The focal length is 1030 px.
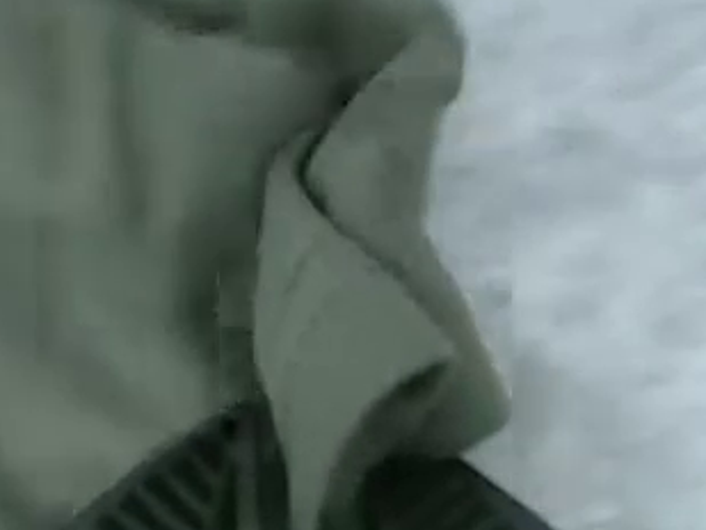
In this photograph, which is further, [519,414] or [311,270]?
[519,414]

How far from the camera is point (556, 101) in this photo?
0.143 metres

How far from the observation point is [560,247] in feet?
0.486

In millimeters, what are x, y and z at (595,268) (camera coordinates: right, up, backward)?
(35, 0, -148)

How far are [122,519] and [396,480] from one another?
0.102 feet

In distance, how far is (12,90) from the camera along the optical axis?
14.0 cm

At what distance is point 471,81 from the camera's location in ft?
0.473

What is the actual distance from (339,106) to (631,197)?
0.044 meters

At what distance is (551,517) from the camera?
158 millimetres

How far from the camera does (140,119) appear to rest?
13.8cm

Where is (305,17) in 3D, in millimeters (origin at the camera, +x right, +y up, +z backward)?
(-6, 33, -136)

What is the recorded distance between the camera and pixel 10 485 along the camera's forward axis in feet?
0.497

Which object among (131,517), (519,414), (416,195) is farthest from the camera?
(519,414)

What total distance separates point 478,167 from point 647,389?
0.041 metres

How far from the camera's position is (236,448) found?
0.123 metres

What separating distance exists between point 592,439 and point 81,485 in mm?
76

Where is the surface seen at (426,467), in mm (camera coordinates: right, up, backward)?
(9, -24, -120)

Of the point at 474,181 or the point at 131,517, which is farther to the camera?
the point at 474,181

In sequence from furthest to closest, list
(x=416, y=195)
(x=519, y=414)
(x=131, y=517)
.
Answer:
1. (x=519, y=414)
2. (x=416, y=195)
3. (x=131, y=517)

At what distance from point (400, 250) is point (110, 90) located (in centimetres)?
4.5

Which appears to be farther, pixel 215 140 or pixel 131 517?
pixel 215 140

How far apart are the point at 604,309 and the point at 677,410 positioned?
0.019 m

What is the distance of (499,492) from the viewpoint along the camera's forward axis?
0.114 meters
